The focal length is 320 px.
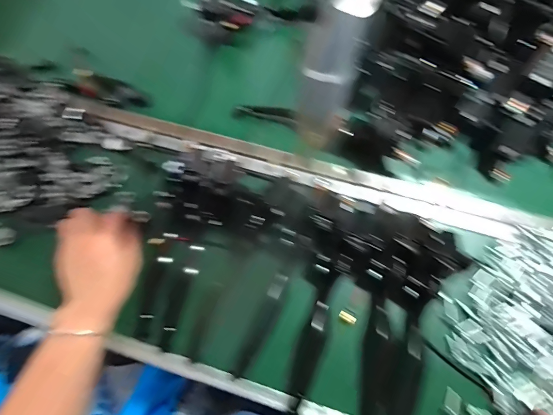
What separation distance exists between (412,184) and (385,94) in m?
0.14

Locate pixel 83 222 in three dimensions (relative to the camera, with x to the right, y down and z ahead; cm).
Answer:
(-21.8, 1.7, 36.2)

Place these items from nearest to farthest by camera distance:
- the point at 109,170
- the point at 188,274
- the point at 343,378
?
1. the point at 343,378
2. the point at 188,274
3. the point at 109,170

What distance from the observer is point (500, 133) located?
0.41 metres

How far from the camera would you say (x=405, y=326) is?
1.169 ft

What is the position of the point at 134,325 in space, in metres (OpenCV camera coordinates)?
(-0.167, 0.139, 0.378)

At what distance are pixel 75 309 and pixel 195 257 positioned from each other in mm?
137

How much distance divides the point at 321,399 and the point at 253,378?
7.9 centimetres

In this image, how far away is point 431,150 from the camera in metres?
0.43

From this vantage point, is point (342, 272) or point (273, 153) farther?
point (273, 153)

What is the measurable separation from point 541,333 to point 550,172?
0.22m

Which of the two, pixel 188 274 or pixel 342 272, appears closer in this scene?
pixel 342 272

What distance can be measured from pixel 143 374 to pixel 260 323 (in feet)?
0.84

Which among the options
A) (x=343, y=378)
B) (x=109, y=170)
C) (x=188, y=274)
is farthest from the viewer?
(x=109, y=170)

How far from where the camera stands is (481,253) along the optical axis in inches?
15.38

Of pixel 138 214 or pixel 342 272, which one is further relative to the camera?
pixel 138 214

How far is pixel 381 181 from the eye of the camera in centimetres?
42.2

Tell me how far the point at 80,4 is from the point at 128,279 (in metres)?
0.64

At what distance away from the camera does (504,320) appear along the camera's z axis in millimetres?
364

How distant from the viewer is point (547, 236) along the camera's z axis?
1.261 feet

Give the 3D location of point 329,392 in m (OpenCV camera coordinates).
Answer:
(0.059, 0.208, 0.353)

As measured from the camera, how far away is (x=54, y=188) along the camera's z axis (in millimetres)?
448

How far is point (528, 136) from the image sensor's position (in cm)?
39.7
